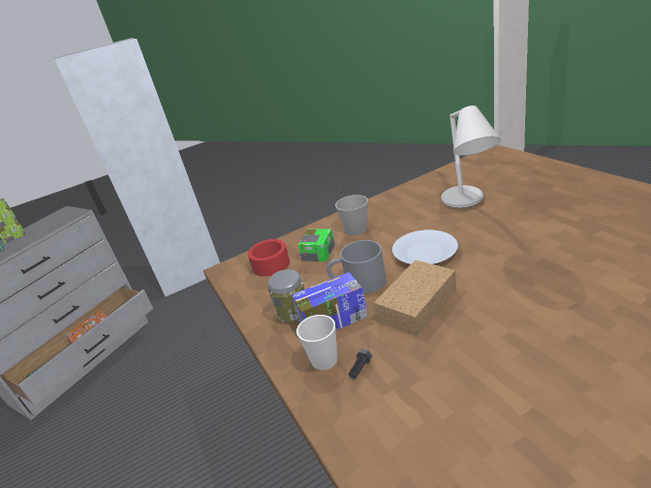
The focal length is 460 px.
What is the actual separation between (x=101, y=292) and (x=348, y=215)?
155.5 cm

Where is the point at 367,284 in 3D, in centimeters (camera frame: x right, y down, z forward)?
(9.0, 8.6, 98.6)

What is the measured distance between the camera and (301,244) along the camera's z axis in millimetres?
1133

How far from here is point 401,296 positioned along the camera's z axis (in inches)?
35.05

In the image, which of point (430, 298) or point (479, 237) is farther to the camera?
point (479, 237)

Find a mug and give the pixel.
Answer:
(363, 270)

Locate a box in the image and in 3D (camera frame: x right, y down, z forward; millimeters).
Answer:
(416, 297), at (173, 103, 880)

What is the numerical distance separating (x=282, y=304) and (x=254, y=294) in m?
0.166

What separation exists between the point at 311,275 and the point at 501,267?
425mm

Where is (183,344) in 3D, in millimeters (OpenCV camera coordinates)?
(-697, 493, 2250)

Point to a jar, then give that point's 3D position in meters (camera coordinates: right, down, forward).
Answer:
[284,293], at (-0.083, 0.100, 0.920)

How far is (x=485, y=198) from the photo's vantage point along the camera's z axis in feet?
4.121

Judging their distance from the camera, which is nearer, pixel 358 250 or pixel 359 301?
pixel 359 301

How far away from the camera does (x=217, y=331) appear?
2283 millimetres

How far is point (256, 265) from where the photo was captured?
3.690 ft

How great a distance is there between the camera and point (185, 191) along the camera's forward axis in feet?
8.079

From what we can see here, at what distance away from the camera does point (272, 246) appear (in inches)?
46.76

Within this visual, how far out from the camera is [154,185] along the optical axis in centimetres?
237.3

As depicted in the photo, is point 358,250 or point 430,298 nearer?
point 430,298

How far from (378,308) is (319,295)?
4.61 inches
